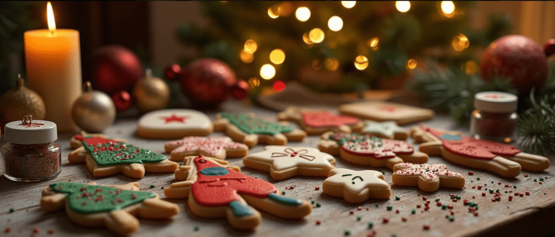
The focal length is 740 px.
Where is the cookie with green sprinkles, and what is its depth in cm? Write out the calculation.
Position in the image: (117, 157)
Edge pixels: (73, 150), (176, 168)
Apparent size = √((176 − 73)² + (168 − 150)²) = 105 px
True size ≈ 8.7 cm
Distance = focal length × true size / apparent size = 740 × 8.7 / 105 = 61.3 cm
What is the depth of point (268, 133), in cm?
70.5
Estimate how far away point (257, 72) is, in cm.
90.4
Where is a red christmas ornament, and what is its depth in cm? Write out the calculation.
Position in the image: (515, 62)
Edge pixels: (484, 52), (547, 71)
Apparent size = √((547 − 484)² + (71 − 52)²) = 66 px
True size ≈ 6.6 cm
Distance = focal length × true size / apparent size = 740 × 6.6 / 66 = 74.0 cm
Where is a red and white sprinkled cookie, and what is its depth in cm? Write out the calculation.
Position in the image: (477, 152)
Edge pixels: (412, 135), (547, 167)
Apparent size = √((547 − 412)² + (167 − 135)²) = 139 px
True size ≈ 12.1 cm
Distance = focal length × true size / apparent size = 740 × 12.1 / 139 = 64.4 cm
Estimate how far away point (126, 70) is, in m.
0.809
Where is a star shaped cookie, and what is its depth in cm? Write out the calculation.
Position in the image: (291, 162)
Edge pixels: (243, 160), (334, 163)
Apparent size = √((334 − 243)² + (163 − 160)²) = 91 px
True size ≈ 7.6 cm
Distance = focal length × true size / apparent size = 740 × 7.6 / 91 = 61.8 cm
